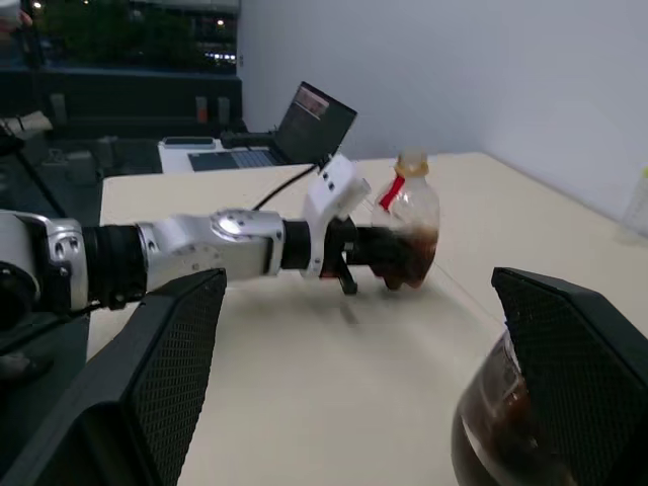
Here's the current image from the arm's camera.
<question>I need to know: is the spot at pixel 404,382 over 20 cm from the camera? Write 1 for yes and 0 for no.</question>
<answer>1</answer>
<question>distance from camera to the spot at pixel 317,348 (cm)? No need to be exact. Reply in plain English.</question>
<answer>Seen from the camera, the spot at pixel 317,348 lies at a depth of 37 cm.</answer>
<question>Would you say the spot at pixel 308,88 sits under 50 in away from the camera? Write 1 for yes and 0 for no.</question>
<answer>1</answer>
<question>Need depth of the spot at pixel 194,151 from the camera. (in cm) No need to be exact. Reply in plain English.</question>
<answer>The estimated depth of the spot at pixel 194,151 from the camera is 103 cm.</answer>
